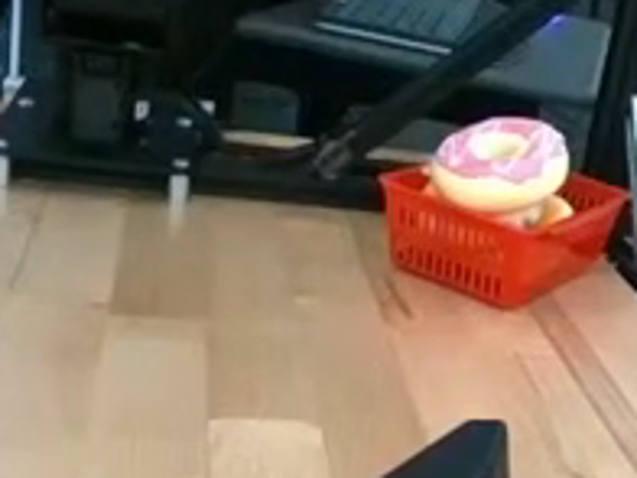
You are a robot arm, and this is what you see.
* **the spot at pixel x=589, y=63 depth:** 80.3 centimeters
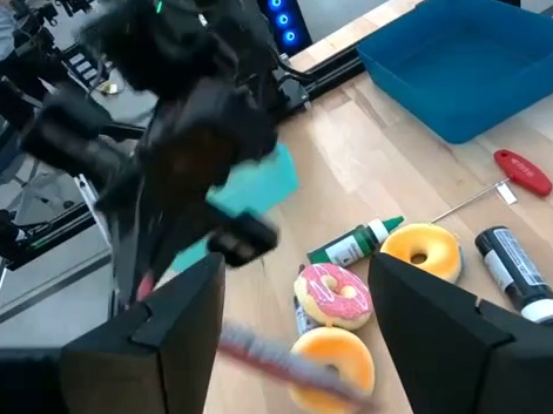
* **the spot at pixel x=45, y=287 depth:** 213.4 centimeters
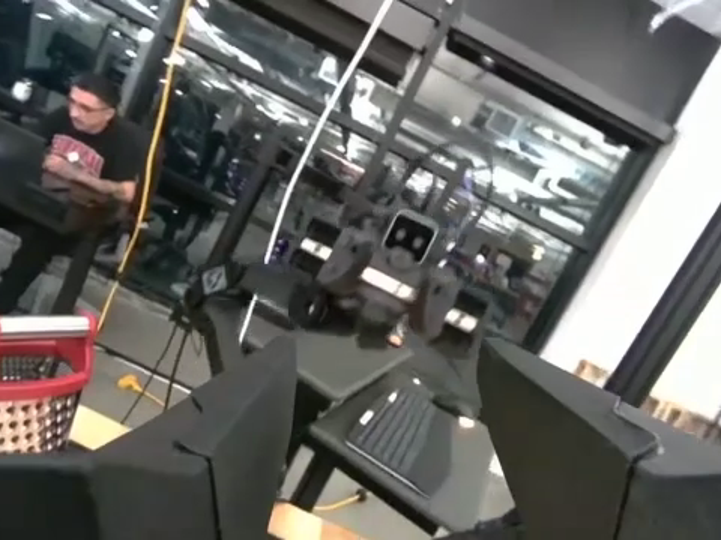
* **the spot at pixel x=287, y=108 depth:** 317.6 centimeters
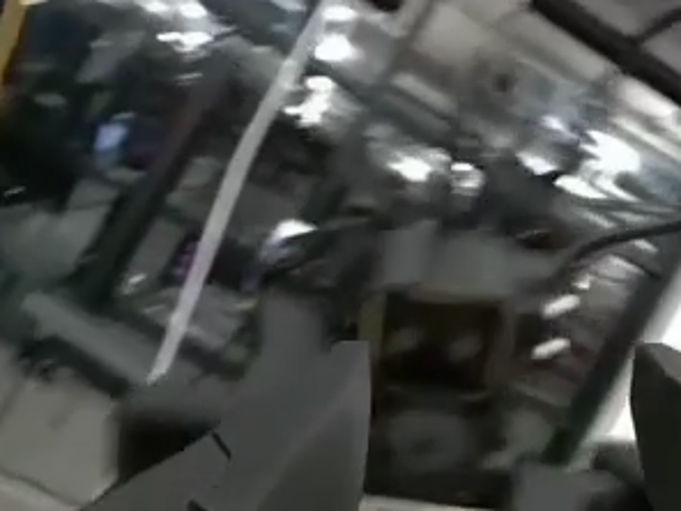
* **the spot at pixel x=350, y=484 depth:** 9.3 centimeters
